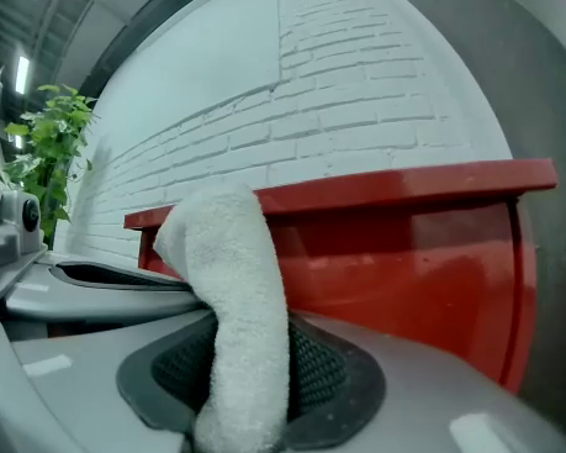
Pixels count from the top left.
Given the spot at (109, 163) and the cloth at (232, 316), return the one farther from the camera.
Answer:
The spot at (109, 163)
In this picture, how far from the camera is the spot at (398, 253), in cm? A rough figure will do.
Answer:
9cm
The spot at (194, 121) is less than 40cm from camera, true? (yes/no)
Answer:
No
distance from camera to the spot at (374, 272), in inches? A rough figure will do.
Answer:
4in
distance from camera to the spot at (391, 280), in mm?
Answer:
93mm
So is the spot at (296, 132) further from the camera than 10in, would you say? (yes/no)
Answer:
Yes
